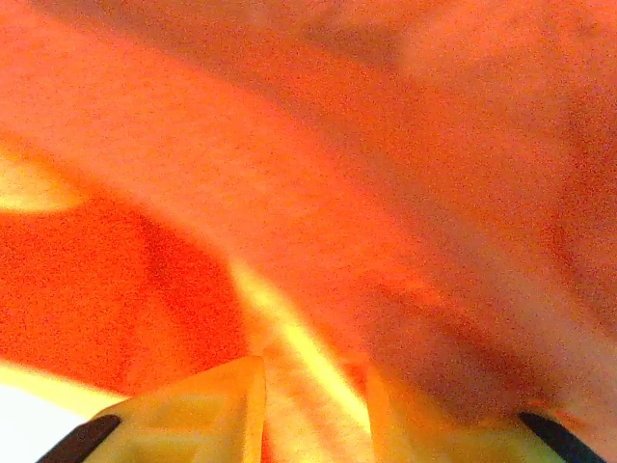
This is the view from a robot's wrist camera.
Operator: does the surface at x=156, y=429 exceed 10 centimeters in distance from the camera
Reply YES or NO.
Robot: NO
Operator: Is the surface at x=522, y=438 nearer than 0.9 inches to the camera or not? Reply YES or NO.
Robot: NO
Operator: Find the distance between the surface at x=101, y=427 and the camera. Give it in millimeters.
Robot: 60 millimeters
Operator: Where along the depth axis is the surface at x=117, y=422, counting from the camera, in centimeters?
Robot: 6.2 centimeters
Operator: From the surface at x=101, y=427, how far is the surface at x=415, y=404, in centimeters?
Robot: 5.3 centimeters
